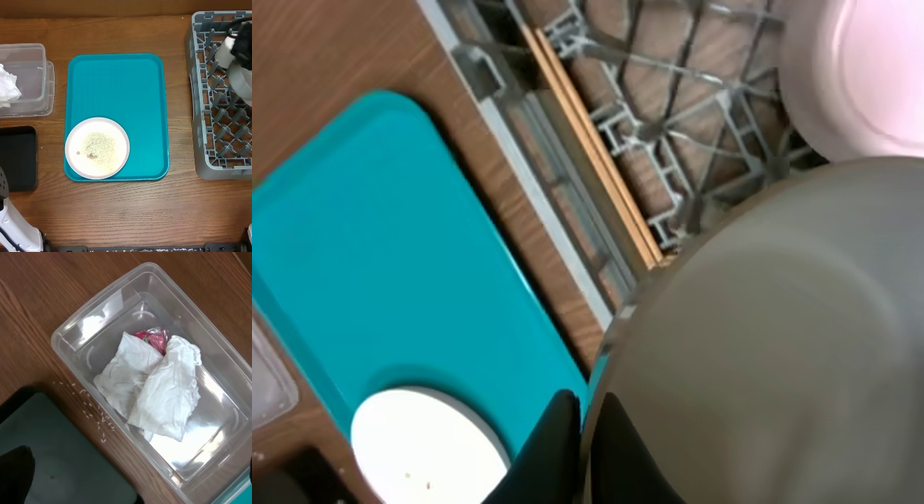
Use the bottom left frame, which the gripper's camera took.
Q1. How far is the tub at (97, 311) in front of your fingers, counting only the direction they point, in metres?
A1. 0.260 metres

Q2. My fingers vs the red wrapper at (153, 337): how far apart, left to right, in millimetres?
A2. 16 millimetres right

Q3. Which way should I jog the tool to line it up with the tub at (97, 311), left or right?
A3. Left

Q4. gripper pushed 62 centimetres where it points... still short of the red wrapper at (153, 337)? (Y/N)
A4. N

